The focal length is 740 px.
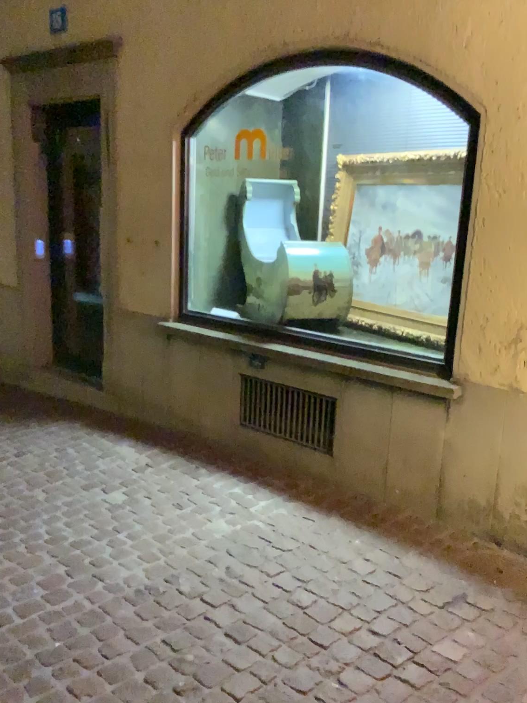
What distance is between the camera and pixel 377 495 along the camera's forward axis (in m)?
3.60

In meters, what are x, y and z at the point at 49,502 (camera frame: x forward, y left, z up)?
(3.51, 1.02, -0.72)

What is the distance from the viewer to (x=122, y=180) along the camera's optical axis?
4.66 m

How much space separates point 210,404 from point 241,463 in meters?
0.53

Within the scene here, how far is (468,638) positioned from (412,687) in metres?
0.36

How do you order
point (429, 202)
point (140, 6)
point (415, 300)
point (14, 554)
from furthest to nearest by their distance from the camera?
point (140, 6) > point (415, 300) > point (429, 202) > point (14, 554)

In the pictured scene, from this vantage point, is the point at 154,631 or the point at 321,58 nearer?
the point at 154,631

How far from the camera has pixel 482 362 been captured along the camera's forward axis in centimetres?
317

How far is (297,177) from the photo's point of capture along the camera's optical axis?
4.76m

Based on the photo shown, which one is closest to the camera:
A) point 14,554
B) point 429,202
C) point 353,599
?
point 353,599

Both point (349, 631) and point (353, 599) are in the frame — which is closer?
point (349, 631)

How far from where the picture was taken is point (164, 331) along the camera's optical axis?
14.9 ft

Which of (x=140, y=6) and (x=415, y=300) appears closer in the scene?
(x=415, y=300)

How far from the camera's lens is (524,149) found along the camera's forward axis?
2.93m

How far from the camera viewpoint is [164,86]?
14.1 ft

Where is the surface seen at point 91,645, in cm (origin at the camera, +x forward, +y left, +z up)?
(239, 56, -96)

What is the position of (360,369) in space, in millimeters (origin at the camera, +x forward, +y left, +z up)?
(3579, -464, -88)

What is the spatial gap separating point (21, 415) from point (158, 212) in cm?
167

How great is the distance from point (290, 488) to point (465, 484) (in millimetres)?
862

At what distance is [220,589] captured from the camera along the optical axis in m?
2.75

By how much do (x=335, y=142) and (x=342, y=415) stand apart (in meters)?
2.00

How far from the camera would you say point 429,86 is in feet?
10.4

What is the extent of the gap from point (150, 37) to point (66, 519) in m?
2.78
